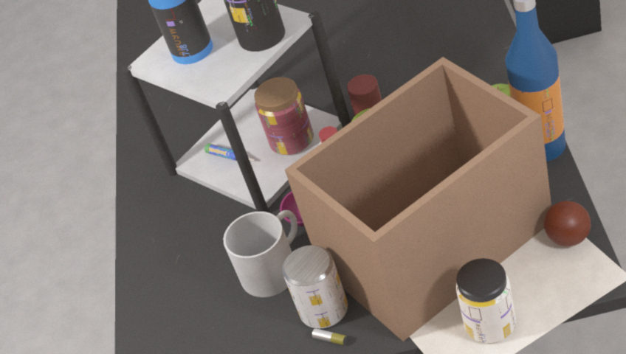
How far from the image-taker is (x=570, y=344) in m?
2.45

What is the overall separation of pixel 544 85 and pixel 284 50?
400mm

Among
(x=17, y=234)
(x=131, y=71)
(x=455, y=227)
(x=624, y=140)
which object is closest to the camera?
(x=455, y=227)

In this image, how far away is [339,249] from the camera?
1549 millimetres

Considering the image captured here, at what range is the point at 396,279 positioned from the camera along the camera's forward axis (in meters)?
1.48

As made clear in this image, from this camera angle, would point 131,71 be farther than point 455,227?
Yes

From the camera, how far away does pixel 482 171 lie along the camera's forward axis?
1475mm

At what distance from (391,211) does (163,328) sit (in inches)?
15.57

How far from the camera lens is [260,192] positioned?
176.2 cm

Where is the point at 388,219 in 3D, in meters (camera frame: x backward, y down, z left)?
(-1.716, 0.066, -0.118)

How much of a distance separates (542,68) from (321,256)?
1.394 feet

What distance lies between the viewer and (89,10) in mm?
3838

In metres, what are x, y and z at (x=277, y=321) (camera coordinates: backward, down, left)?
(-1.637, 0.215, 0.052)

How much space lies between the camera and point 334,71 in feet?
5.94

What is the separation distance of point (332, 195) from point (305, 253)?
0.10 meters

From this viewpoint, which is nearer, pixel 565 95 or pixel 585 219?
pixel 585 219

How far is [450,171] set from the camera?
1.75 m
